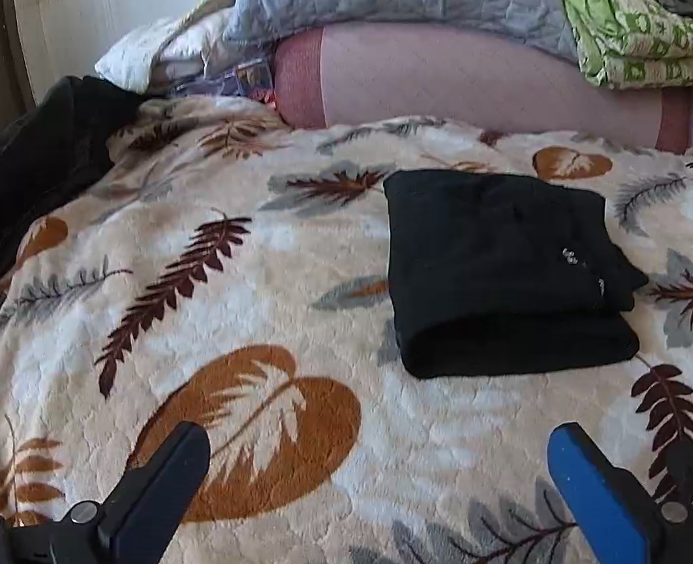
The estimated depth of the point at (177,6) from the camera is 0.76 metres.
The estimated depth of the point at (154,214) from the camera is 0.39 metres.
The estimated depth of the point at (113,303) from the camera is 0.29 metres.
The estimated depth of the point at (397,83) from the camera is 0.59 metres.
